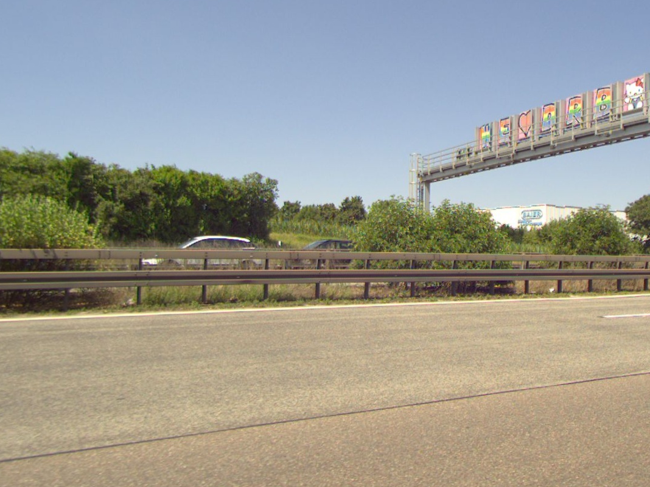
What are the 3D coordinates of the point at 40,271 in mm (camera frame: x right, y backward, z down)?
(-5270, -11987, 503)

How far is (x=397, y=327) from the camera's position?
32.1ft

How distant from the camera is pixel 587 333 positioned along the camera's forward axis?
9.14 meters

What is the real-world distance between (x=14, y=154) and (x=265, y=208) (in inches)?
547

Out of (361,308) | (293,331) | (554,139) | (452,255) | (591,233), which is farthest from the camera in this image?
(554,139)

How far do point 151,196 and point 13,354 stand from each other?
94.2ft

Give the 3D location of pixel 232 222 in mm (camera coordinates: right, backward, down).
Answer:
(-5652, -38637, -1271)

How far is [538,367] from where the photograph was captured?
6.79 meters

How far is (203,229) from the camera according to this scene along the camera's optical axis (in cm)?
3745

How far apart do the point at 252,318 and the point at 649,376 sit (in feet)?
21.4

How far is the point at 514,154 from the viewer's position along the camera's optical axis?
1309 inches

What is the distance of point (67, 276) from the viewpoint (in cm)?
1225

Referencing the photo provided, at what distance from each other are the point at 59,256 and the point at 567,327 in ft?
31.7

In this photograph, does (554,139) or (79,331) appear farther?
(554,139)

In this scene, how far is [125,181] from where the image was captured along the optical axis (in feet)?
113

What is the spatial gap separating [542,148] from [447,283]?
17.7 m

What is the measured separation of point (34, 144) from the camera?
113 ft

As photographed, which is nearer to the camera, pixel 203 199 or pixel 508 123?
pixel 508 123

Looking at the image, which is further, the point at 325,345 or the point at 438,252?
the point at 438,252

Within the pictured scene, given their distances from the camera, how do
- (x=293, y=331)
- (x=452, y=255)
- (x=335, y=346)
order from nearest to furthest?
(x=335, y=346) → (x=293, y=331) → (x=452, y=255)

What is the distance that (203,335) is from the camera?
8.99m

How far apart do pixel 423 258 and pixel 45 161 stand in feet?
83.7

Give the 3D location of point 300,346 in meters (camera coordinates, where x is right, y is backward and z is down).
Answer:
(-0.29, -8.02, 1.31)
